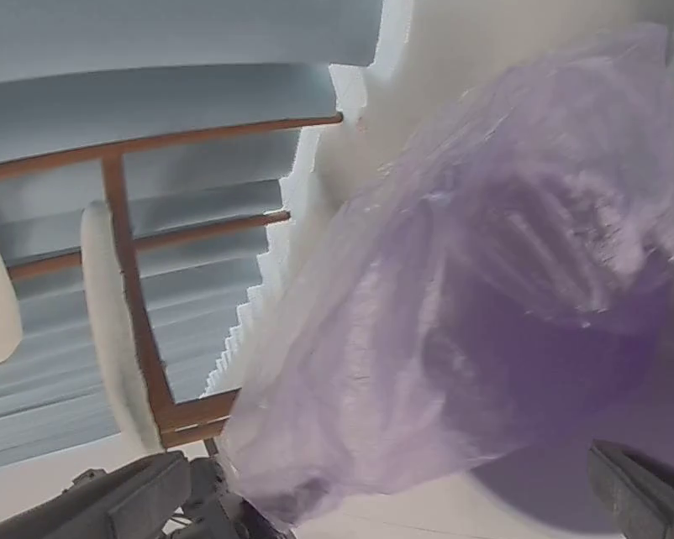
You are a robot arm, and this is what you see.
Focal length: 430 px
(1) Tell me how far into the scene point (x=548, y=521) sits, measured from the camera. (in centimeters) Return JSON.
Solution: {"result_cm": 22.2}
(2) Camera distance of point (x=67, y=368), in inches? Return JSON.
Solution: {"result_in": 49.4}
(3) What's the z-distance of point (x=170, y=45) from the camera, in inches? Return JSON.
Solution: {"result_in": 17.6}
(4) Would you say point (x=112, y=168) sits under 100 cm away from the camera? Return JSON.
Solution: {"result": true}
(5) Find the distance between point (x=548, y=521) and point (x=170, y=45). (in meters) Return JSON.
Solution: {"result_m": 0.557}
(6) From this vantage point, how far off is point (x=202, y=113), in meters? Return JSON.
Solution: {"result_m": 0.608}
